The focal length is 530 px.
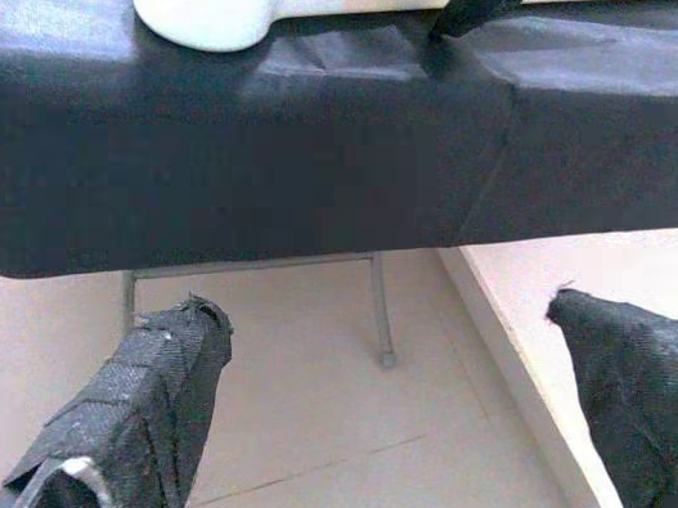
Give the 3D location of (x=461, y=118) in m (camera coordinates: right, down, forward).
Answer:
(0.062, -0.068, 0.267)

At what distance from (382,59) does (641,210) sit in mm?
235

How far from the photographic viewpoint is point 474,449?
819 millimetres

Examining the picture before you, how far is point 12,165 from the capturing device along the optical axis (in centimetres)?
22.6

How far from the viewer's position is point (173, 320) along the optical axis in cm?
8.6

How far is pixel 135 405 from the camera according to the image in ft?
0.219

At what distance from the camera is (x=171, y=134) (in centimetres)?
23.2

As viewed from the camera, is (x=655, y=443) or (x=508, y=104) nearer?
(x=655, y=443)

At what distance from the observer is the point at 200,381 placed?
8.5 centimetres

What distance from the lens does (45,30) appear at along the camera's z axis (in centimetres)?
21.1

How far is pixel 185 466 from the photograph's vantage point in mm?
81

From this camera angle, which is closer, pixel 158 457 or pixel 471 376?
pixel 158 457

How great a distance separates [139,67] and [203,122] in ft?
0.106

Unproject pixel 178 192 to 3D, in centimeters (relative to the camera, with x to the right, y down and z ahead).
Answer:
(-7.7, -3.0, 25.8)

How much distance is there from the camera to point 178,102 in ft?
0.732

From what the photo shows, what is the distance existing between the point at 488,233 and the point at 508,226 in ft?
0.046

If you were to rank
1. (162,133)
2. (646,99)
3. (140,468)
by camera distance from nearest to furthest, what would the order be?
(140,468), (162,133), (646,99)

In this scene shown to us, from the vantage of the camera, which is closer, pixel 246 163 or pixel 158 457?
pixel 158 457

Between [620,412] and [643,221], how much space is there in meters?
0.355

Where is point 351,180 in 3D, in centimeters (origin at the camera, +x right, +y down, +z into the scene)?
(0.7, -3.9, 28.0)

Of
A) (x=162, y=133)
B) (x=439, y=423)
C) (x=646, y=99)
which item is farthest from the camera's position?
(x=439, y=423)

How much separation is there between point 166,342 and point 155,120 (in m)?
0.170

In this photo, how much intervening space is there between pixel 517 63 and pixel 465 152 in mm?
53
